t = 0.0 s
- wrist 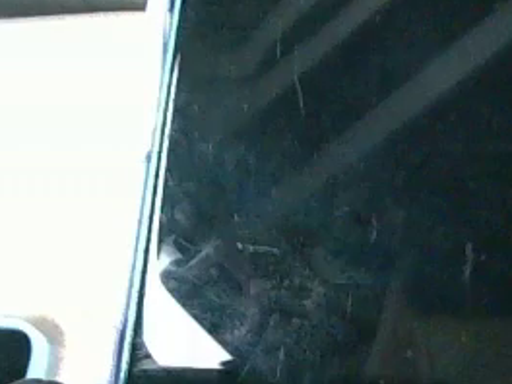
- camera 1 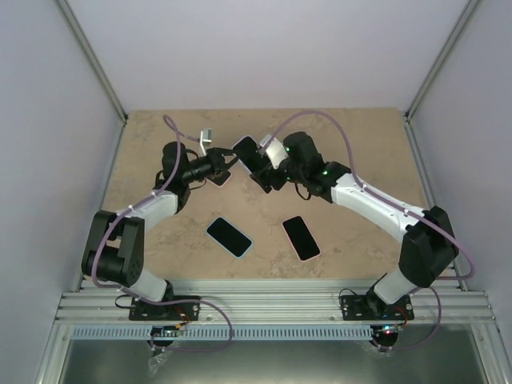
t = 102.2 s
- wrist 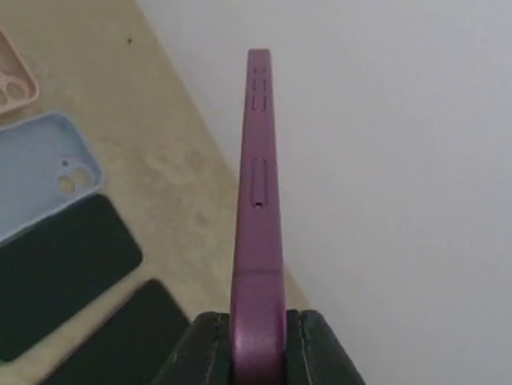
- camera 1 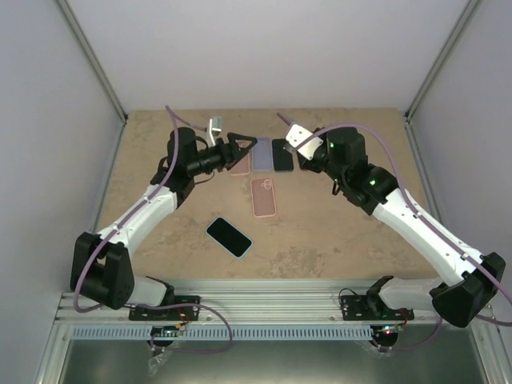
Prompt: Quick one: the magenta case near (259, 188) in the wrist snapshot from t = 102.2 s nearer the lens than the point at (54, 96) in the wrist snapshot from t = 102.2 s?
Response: Yes

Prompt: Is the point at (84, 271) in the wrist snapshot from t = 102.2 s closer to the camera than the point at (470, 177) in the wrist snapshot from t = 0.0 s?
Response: No

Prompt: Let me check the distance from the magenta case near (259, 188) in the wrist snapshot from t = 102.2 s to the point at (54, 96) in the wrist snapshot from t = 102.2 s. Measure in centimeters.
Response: Around 43.6 cm

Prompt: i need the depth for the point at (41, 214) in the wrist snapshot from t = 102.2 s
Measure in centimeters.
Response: Around 44.9 cm

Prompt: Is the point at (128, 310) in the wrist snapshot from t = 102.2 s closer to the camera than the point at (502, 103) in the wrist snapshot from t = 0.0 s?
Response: No

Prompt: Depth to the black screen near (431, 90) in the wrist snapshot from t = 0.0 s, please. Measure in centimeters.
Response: Around 9.1 cm

